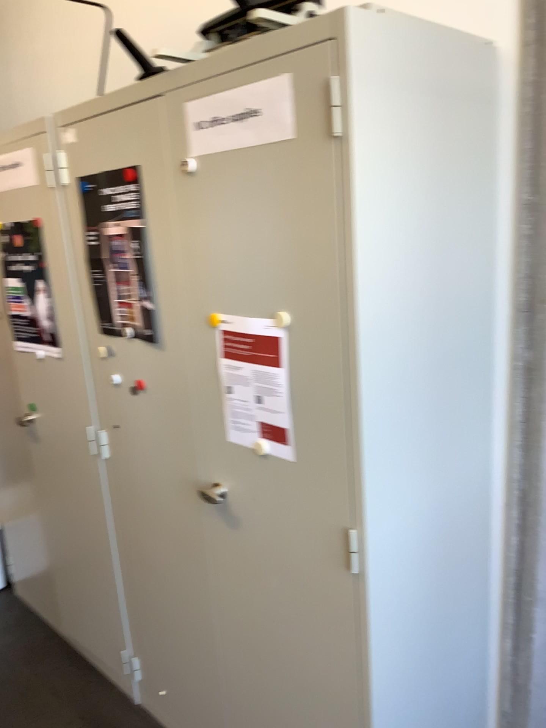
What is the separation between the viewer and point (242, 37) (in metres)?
1.44

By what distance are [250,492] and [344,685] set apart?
17.8 inches

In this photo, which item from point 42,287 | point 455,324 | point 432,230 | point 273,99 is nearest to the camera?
point 273,99

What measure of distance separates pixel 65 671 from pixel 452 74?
2305 mm

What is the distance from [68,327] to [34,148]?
0.54 m

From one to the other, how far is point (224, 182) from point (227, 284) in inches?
8.1

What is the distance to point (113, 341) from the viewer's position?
171 centimetres

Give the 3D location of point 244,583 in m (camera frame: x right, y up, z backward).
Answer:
(-0.07, -0.56, -1.50)

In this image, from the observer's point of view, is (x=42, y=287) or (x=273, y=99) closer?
(x=273, y=99)

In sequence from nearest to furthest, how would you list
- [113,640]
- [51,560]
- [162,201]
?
1. [162,201]
2. [113,640]
3. [51,560]

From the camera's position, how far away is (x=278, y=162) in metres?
1.08

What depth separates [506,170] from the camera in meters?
1.32

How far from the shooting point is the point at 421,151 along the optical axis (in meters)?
1.10

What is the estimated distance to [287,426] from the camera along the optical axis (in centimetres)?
120

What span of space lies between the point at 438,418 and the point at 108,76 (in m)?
1.89

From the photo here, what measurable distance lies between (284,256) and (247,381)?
290mm

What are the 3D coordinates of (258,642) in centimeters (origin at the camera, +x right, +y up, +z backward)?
(-3, -71, -151)

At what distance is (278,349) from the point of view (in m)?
1.17

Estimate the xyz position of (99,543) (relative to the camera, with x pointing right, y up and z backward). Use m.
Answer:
(-0.59, -0.64, -2.08)

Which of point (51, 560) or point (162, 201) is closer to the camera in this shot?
point (162, 201)

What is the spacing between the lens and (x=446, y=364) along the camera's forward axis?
126cm

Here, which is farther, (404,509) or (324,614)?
(324,614)

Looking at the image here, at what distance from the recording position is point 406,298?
44.7 inches
